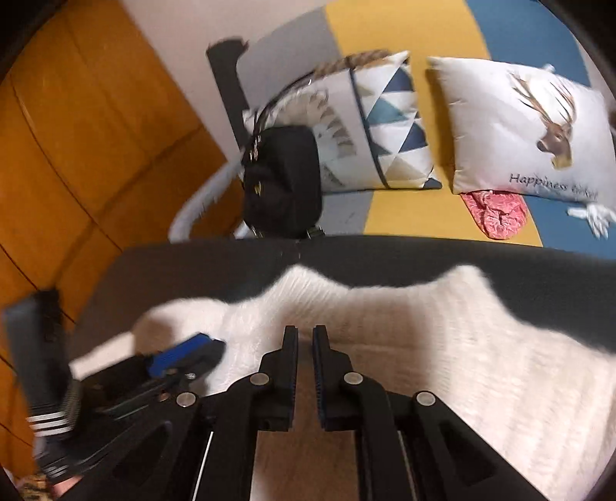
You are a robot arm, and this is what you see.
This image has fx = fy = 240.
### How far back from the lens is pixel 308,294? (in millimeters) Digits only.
159

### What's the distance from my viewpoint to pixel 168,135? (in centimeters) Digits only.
90.4

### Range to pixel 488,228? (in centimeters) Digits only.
34.2

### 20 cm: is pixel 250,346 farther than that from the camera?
no

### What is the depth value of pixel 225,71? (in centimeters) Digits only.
63.4

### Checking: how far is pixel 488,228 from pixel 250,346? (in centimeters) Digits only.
44.5

